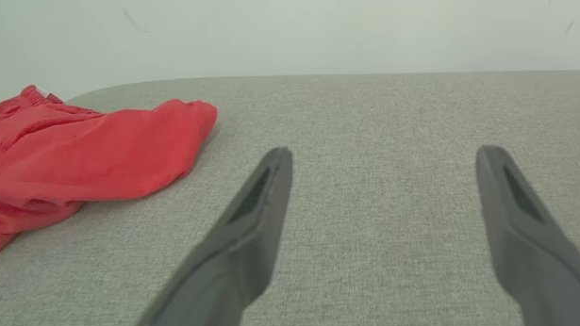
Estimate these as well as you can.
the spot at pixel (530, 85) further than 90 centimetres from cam no
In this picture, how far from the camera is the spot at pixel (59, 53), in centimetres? approximately 68.0 centimetres
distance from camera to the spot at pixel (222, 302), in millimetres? approximately 79 millimetres
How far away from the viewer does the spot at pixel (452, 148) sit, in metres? approximately 0.310 metres
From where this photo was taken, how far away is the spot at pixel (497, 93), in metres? approximately 0.377 metres
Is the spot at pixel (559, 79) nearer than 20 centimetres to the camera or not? no
